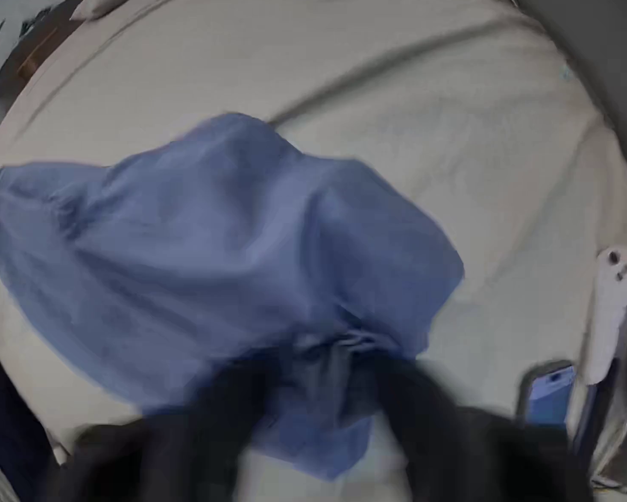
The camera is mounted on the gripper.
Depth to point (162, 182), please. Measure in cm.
Looks like 14.1 centimeters.
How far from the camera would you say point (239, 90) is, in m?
That's 0.169 meters.
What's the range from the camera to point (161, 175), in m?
About 0.142 meters from the camera.
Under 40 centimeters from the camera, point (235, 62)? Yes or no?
Yes.
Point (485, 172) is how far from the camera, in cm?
The camera is 15.2 centimeters from point (485, 172).
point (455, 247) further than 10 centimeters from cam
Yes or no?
Yes.
